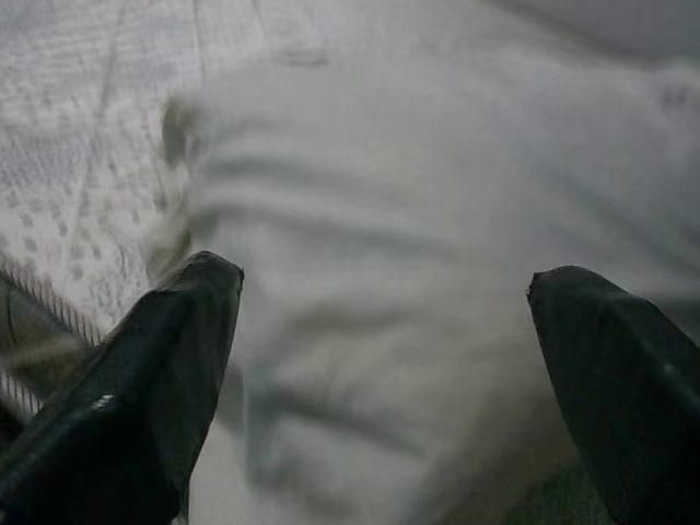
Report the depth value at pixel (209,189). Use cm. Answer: 25 centimetres
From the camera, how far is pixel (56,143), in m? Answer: 0.37 metres
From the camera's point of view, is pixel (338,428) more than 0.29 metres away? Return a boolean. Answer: False
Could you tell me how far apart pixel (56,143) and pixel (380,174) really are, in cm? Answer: 31 centimetres
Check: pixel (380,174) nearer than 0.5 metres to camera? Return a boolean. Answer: True
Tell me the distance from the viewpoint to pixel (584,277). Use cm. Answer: 9 centimetres
